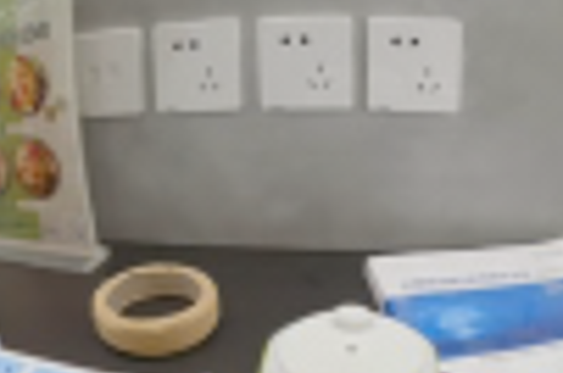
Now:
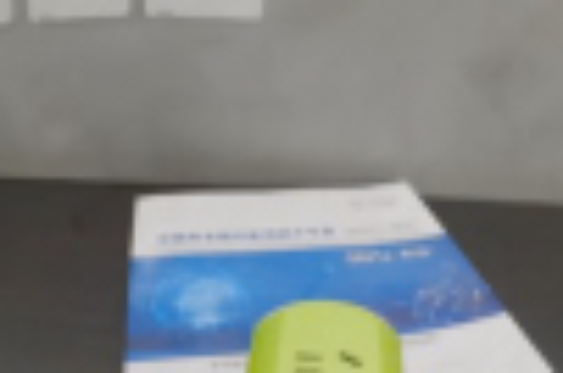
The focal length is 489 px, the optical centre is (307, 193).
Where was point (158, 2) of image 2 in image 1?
[379, 99]
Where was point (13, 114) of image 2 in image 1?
[237, 189]
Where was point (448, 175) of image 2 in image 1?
out of view
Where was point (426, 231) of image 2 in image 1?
out of view
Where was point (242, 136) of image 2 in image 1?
[441, 207]
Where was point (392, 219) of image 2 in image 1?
out of view
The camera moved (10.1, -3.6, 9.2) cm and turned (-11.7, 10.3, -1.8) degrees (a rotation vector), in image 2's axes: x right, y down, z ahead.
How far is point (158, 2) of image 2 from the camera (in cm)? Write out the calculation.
In image 1: (379, 99)
Lens distortion: too large to triangulate
Estimated depth ≈ 33.0 cm
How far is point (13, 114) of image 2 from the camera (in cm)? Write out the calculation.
In image 1: (237, 189)
Lens distortion: too large to triangulate
Estimated depth ≈ 36.3 cm
